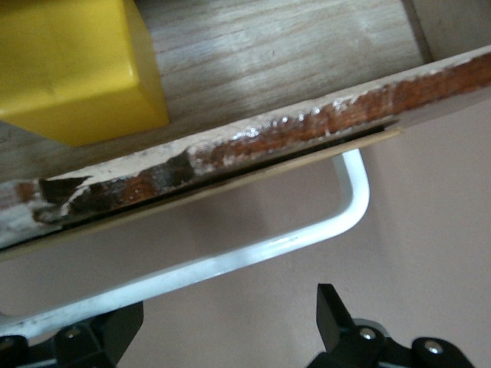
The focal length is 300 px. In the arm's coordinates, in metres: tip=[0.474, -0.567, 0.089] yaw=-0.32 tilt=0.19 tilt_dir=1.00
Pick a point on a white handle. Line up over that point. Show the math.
White handle: at (231, 261)
Spot straight below the gripper: (231, 268)
Offset right in the picture: about 0.003 m
Offset up in the picture: about 0.027 m
Picture right, in the arm's axes = (cos(yaw), sin(yaw)) = (cos(-0.32), sin(-0.32)) = (0.949, -0.315)
Picture up, in the arm's axes = (-sin(yaw), cos(yaw)) = (0.315, 0.949)
Move = offset right * picture right + offset up * picture up = 0.003 * (0.949, -0.315) + 0.027 * (0.315, 0.949) = (0.011, 0.025) m
Goal = tip + move = (0.474, -0.567) + (0.011, 0.025) = (0.485, -0.542) m
Distance to move = sqrt(0.011^2 + 0.025^2) = 0.027 m
Lined up before the move (within 0.02 m)? 0.027 >= 0.02, so no
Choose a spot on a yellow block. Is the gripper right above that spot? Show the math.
Yellow block: at (73, 69)
Spot straight below the gripper: (231, 268)
Offset right in the picture: about -0.070 m
Offset up in the picture: about 0.117 m
Picture right, in the arm's axes = (cos(yaw), sin(yaw)) = (cos(-0.32), sin(-0.32)) = (0.949, -0.315)
Picture up, in the arm's axes = (-sin(yaw), cos(yaw)) = (0.315, 0.949)
Move = offset right * picture right + offset up * picture up = -0.070 * (0.949, -0.315) + 0.117 * (0.315, 0.949) = (-0.030, 0.133) m
Goal = tip + move = (0.474, -0.567) + (-0.030, 0.133) = (0.444, -0.434) m
Distance to move = sqrt((-0.030)^2 + 0.133^2) = 0.136 m
Lined up (within 0.02 m)? 0.136 >= 0.02, so no
